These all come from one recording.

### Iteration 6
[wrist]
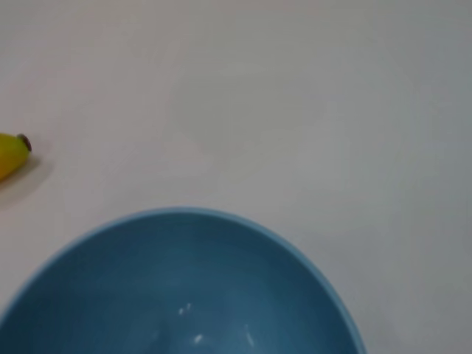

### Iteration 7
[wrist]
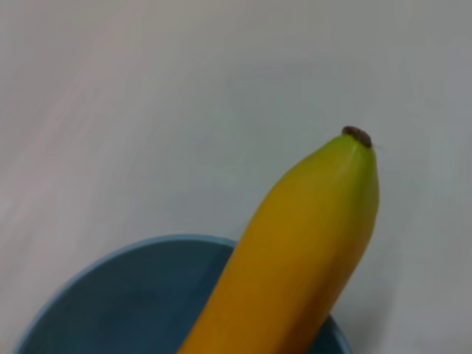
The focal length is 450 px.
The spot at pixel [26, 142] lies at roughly thirty-six centimetres from the camera.
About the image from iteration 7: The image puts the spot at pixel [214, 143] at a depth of thirty-one centimetres.
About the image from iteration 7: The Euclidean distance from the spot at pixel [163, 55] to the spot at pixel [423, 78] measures twenty centimetres.
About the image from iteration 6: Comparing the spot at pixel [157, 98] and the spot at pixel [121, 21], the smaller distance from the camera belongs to the spot at pixel [157, 98].
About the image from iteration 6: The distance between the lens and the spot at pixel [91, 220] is twenty-eight centimetres.
